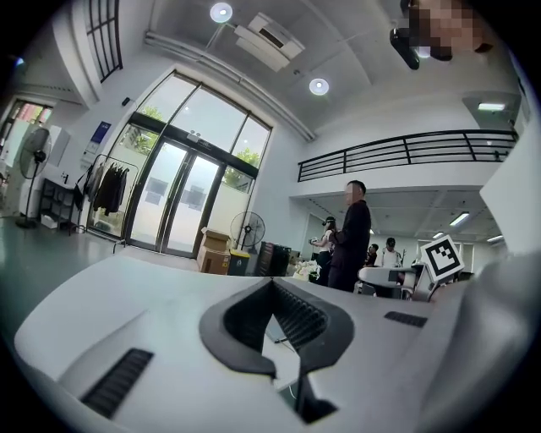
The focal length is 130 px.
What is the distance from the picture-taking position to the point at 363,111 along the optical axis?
2.68 m

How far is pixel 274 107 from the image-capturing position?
10.398ft

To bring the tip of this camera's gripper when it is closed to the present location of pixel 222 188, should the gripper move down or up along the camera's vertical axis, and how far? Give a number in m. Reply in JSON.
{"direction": "up", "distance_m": 0.730}

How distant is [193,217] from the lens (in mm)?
2575

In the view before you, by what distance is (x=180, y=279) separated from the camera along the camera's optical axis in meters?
0.43

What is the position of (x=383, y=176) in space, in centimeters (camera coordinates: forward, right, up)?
(200.7, 224.7, 79.3)

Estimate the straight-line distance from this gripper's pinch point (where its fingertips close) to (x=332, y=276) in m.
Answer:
1.15

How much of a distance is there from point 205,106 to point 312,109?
3591 millimetres

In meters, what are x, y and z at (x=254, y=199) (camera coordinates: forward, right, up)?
(3.200, -0.419, 0.427)

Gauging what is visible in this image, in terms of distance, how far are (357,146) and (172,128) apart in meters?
4.41

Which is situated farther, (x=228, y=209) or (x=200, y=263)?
(x=228, y=209)

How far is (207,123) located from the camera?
8.509 feet

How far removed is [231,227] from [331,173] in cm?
298.0

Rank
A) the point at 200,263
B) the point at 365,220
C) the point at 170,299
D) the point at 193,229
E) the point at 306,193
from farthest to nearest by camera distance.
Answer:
the point at 306,193
the point at 193,229
the point at 200,263
the point at 365,220
the point at 170,299

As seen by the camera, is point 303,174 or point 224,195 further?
point 303,174

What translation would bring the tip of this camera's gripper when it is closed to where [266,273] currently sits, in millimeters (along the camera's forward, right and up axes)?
(2527, -92, -1198)

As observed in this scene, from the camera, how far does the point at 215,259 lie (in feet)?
6.87

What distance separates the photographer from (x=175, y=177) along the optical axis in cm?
228.8

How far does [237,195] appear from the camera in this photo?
3199mm

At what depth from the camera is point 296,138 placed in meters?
4.08

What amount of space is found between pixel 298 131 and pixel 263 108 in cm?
143.1

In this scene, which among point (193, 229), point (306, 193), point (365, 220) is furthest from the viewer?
point (306, 193)

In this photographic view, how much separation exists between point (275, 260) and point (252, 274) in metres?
0.72

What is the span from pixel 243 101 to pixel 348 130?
3145 mm

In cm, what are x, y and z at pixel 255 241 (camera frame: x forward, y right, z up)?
(314.2, -37.1, -63.6)

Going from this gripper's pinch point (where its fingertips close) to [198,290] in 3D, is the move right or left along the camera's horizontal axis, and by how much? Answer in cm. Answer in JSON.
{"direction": "left", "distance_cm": 28.4}

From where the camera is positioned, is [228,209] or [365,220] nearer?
[365,220]
